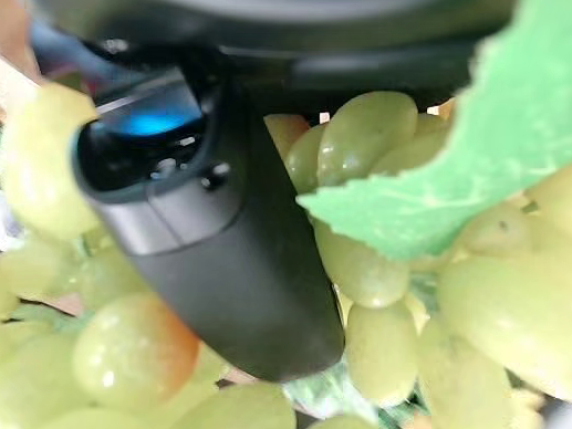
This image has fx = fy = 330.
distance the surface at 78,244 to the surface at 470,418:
4.1 in
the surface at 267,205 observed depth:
2.5 in
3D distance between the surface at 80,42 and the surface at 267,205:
1.5 in
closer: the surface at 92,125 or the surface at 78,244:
the surface at 92,125
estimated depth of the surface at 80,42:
2.1 in
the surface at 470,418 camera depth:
3.2 in
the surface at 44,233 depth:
3.2 in
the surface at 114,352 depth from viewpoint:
2.8 in
